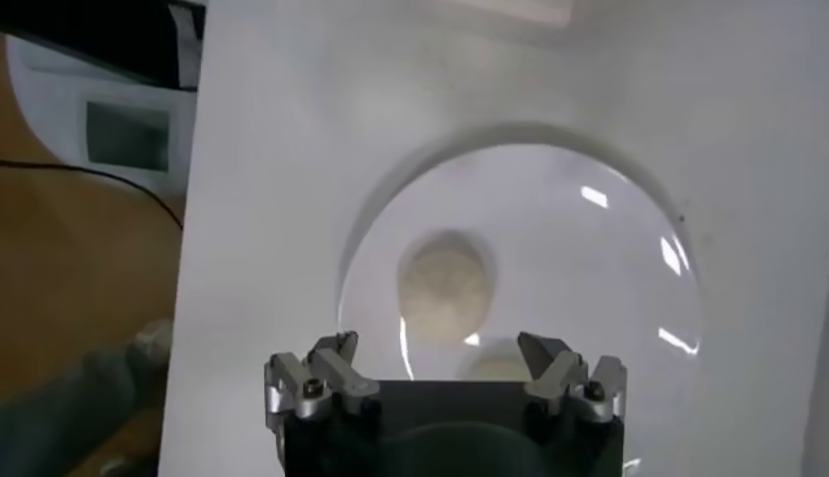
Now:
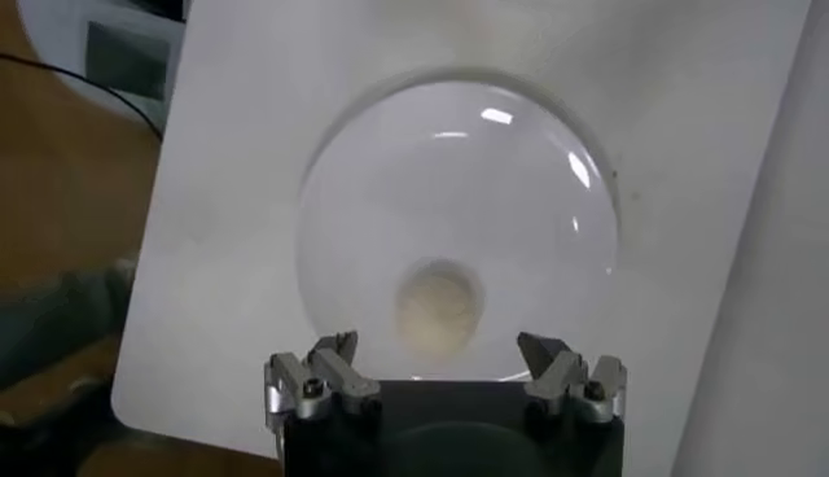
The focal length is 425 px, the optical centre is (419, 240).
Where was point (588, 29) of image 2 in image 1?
[633, 64]
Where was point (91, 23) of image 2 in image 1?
[89, 104]
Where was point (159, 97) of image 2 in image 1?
[164, 168]
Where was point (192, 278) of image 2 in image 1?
[229, 390]
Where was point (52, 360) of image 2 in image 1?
[80, 457]
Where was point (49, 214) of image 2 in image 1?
[63, 295]
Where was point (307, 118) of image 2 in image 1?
[337, 200]
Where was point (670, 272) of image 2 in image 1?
[758, 318]
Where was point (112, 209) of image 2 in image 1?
[125, 282]
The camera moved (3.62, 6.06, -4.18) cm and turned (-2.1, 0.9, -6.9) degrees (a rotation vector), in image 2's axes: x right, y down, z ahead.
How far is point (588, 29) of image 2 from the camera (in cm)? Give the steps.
In image 1: (633, 64)
Lens distortion: small
With the camera's turn undone = (633, 64) rotated by (2.1, -0.9, 6.9) degrees = (648, 74)
Parallax in x = 648 − 588 = 60 px
Pixels from centre = 648 − 419 = 229 px
Depth = (focal length × move right − pixels from centre × move ahead) ÷ parallax = (425 × 3.62 − 229 × (-4.18)) ÷ 60 = (1538.5 − (-957.22)) ÷ 60 = 2495.72 ÷ 60 = 41.6 cm
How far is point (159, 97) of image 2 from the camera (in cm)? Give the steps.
In image 1: (164, 168)
Lens distortion: small
With the camera's turn undone = (164, 168) rotated by (2.1, -0.9, 6.9) degrees = (164, 120)
Parallax in y = 120 − 97 = 23 px
Pixels from centre = 120 − 240 = -120 px
Depth = (focal length × move down − pixels from centre × move ahead) ÷ parallax = (425 × 6.06 − (-120) × (-4.18)) ÷ 23 = (2575.5 − 501.6) ÷ 23 = 2073.9 ÷ 23 = 90.2 cm
